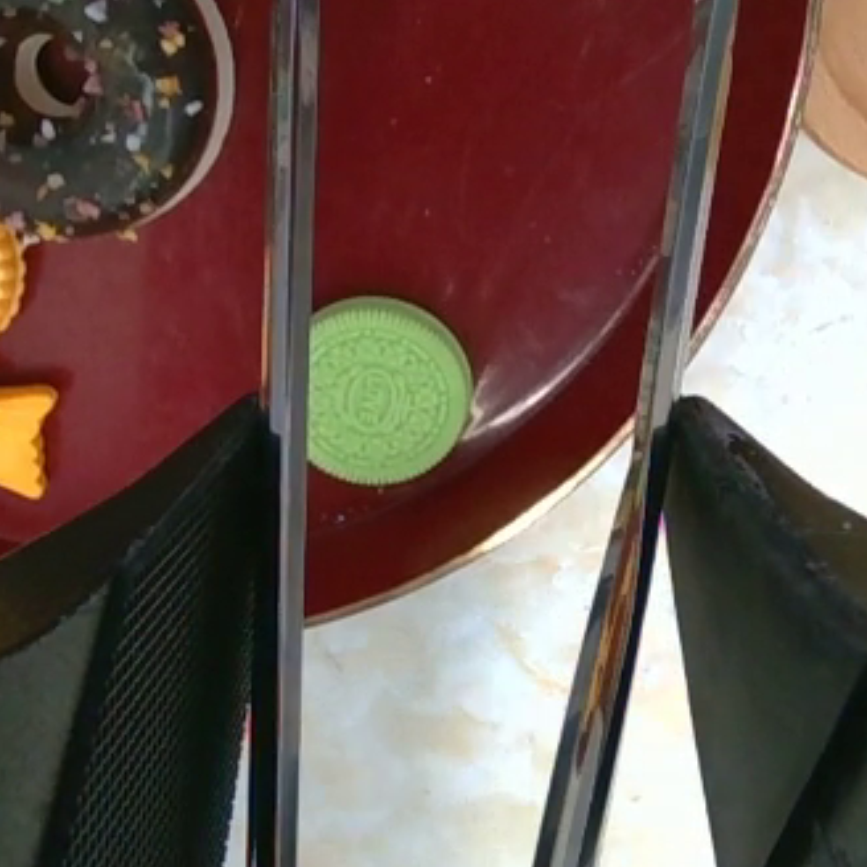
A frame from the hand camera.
**Question:** Can you tell whether the green macaron at x=392, y=384 is broader than 22 mm? (Y/N)
**Answer:** Y

**Question:** How far from the camera would you say the green macaron at x=392, y=384 is?
**Answer:** approx. 259 mm

